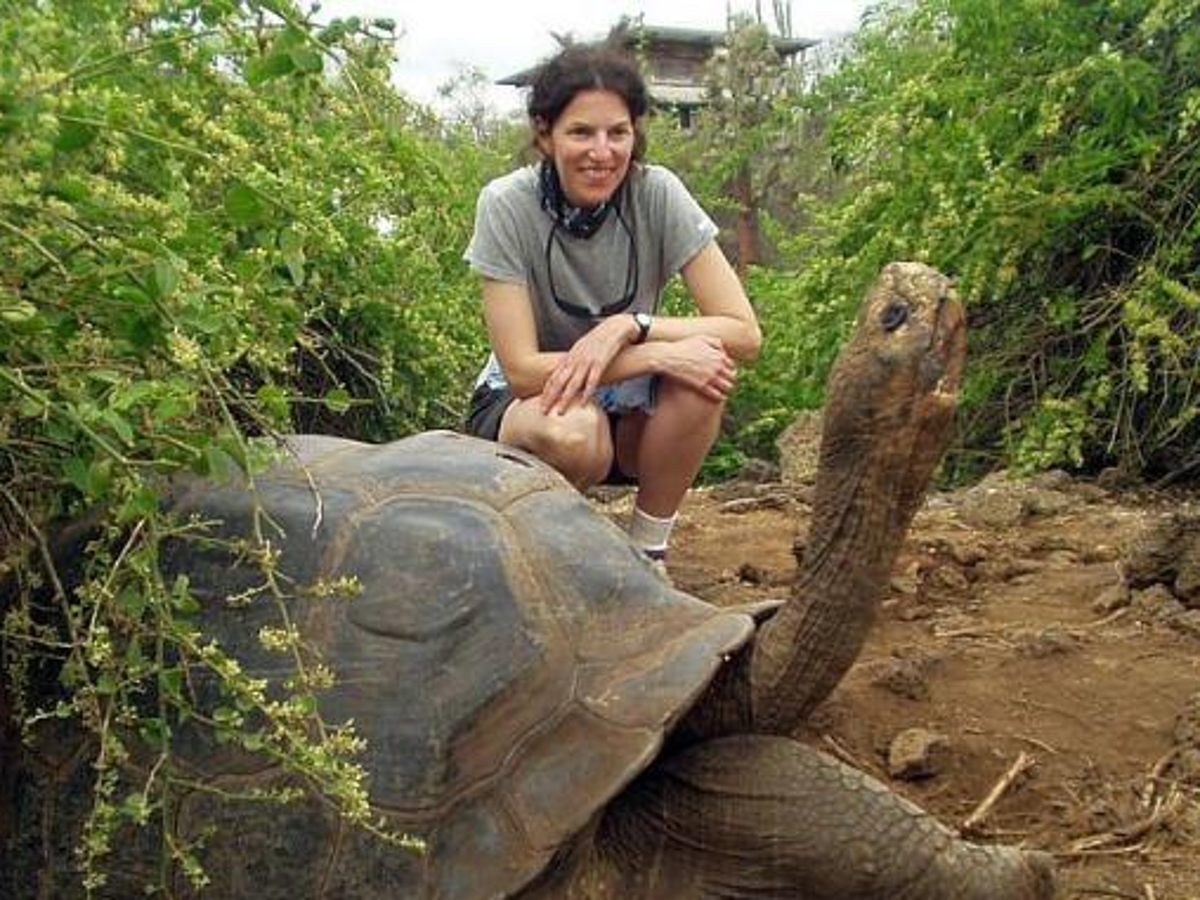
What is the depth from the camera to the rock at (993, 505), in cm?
606.6
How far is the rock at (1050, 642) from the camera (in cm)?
411.7
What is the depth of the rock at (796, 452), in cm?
775.4
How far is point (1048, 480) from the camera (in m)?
6.891
